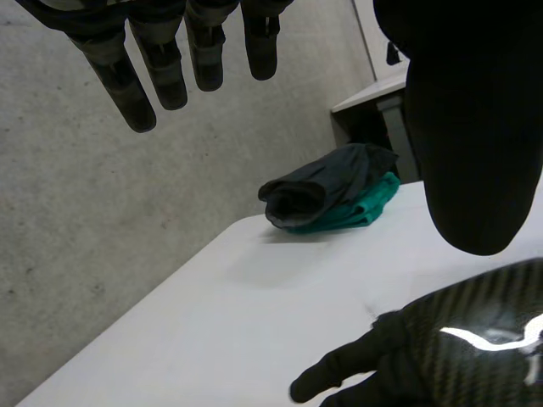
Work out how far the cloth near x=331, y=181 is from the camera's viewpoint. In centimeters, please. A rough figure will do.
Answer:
It's roughly 55 cm from the lens.
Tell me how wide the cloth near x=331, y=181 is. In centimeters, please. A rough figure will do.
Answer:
About 10 cm across.
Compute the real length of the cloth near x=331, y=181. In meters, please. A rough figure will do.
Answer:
Roughly 0.27 m at its longest.
